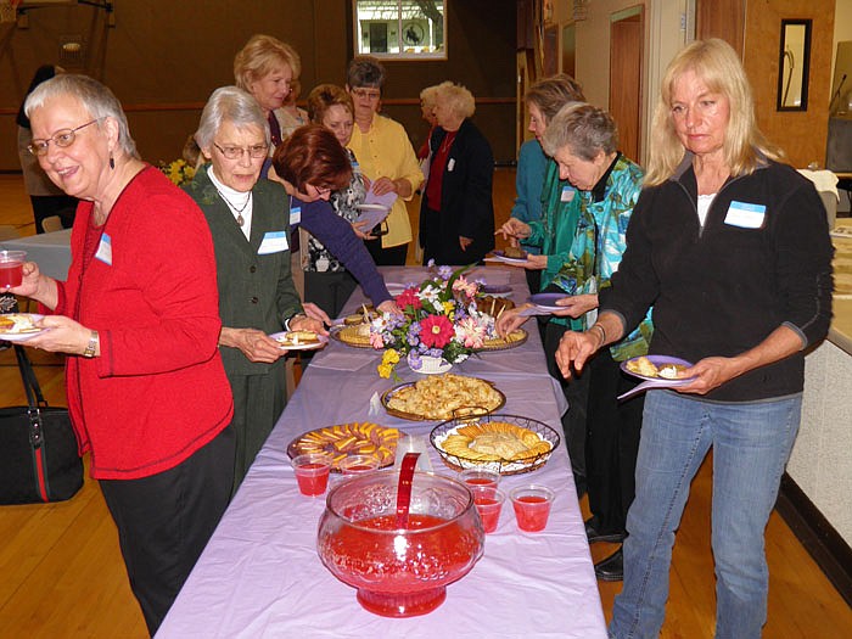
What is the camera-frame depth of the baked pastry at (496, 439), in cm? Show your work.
Edge pixels: (440, 442), (552, 446)
True size across the view ≈ 26.4 cm
Size in the image = sqrt((552 - 440)^2 + (446 - 442)^2) = 112 px
Focal length ≈ 840 px
Distance = focal length * true size / size in the image = 840 * 26.4 / 112 = 198.0 cm
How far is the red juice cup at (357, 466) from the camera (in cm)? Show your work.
Edge pixels: (339, 467), (379, 460)
True size across the view ≈ 9.0 cm
Size in the image = sqrt((379 - 339)^2 + (467 - 460)^2) = 41 px
Distance = focal length * true size / size in the image = 840 * 9.0 / 41 = 184.4 cm
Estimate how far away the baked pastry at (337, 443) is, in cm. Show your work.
Edge pixels: (287, 448), (398, 442)
True size across the view ≈ 27.0 cm
Size in the image = sqrt((398 - 287)^2 + (448 - 442)^2) = 111 px
Distance = focal length * true size / size in the image = 840 * 27.0 / 111 = 204.3 cm
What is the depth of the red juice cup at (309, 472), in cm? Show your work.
Edge pixels: (311, 454), (311, 497)
True size across the view ≈ 9.3 cm
Size in the image = 497 - 454 = 43 px
Distance = focal length * true size / size in the image = 840 * 9.3 / 43 = 181.7 cm
